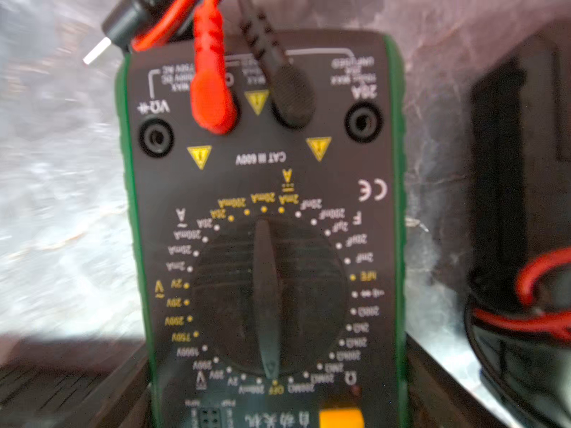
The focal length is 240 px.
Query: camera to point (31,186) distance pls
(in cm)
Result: Its depth is about 10.9 cm.
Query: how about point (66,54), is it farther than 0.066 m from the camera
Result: yes
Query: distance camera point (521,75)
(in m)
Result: Its depth is about 0.070 m.
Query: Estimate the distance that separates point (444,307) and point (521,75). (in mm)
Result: Just about 84 mm.
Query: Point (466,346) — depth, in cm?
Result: About 11.1 cm.
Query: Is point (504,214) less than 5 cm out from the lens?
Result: no
